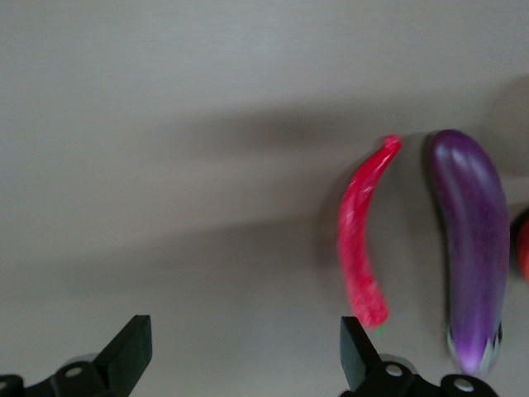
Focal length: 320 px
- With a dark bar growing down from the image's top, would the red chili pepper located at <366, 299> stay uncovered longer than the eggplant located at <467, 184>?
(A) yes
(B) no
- A
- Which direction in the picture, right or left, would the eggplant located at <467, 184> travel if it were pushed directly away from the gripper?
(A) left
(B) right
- B
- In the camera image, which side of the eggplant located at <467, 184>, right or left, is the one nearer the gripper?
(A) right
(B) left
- B
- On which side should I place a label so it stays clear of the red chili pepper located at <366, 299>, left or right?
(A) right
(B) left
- B
